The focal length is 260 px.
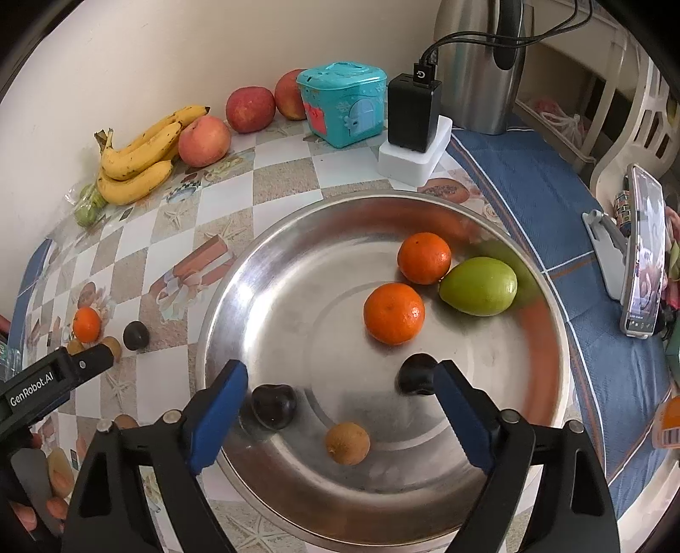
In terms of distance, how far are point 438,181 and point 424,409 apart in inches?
8.03

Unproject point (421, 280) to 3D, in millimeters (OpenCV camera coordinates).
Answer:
(54, -8, 165)

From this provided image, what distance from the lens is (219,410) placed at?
0.080 meters

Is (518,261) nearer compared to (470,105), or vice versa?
(518,261)

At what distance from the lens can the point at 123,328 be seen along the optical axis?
19.3 centimetres

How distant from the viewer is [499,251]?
157mm

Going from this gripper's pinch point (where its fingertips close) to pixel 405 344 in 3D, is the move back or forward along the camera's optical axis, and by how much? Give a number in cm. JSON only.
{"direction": "forward", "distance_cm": 3.5}

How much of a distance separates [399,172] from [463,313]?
0.141m

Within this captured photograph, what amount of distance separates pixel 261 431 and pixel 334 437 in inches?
1.96

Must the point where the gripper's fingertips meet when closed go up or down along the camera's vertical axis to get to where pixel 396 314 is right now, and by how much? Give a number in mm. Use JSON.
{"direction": "up", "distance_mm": 25}

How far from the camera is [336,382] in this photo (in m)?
0.159

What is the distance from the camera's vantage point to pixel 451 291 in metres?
0.154

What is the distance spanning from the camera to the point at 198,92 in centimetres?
28.2

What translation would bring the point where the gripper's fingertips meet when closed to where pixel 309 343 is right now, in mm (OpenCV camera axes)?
(-20, -3, 42)

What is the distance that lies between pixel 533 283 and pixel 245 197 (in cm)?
26.1

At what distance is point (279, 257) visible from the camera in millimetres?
180

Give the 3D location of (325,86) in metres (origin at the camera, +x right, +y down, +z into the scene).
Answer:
(-0.013, -0.195, 0.190)

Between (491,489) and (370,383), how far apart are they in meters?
0.117

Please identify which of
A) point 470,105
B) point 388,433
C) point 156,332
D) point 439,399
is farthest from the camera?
point 470,105

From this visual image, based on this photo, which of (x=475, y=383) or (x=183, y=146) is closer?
(x=475, y=383)

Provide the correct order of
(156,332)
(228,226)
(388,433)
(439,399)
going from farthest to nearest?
(228,226) > (156,332) > (388,433) > (439,399)

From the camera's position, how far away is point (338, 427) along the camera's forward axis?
13.0cm

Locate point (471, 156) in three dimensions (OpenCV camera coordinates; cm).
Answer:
(15.1, -15.5, 24.0)

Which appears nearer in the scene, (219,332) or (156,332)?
(219,332)

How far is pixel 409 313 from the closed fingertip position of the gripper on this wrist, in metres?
0.047

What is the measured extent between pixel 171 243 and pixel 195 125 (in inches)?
6.42

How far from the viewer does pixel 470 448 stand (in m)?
0.069
